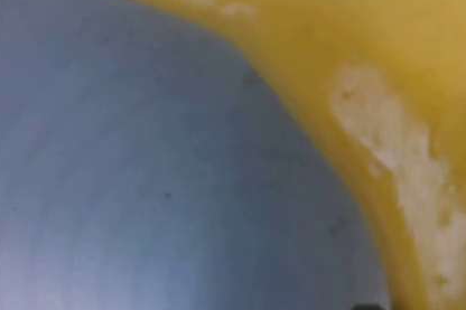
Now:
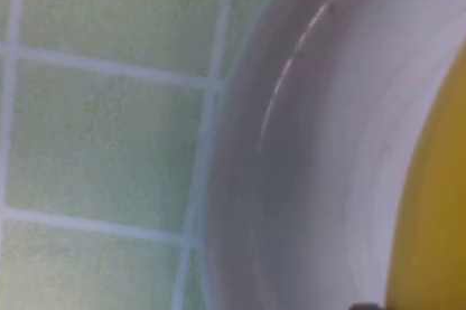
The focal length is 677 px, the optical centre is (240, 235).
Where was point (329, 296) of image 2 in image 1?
out of view
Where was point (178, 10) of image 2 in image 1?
out of view
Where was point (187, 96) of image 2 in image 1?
out of view
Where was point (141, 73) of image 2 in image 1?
out of view
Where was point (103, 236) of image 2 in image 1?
out of view
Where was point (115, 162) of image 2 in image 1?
out of view
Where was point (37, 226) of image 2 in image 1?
out of view
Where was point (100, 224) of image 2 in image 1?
out of view
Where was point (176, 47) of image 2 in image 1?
out of view
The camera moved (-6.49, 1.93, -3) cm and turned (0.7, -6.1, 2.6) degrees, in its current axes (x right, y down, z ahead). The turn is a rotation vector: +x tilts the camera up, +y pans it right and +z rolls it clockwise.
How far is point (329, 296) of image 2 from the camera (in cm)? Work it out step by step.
Same point in image 1: out of view, so can't triangulate
Estimated depth ≈ 16.7 cm
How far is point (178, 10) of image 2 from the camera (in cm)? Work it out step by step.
Same point in image 1: out of view, so can't triangulate
Estimated depth ≈ 15.8 cm
